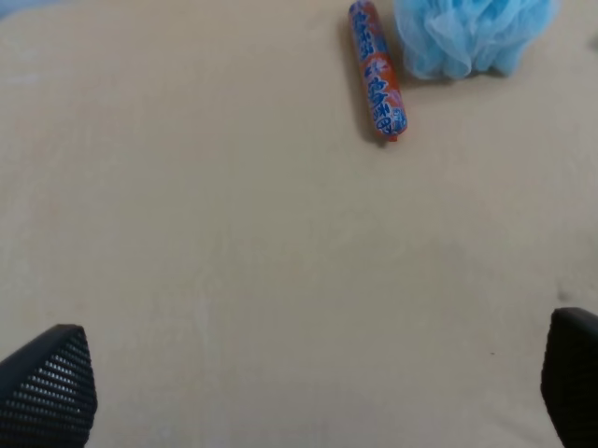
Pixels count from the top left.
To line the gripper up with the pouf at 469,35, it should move 0.133 m right and 0.030 m up.
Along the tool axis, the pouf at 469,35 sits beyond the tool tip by 0.373 m.
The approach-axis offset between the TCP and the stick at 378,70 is 0.391 m.
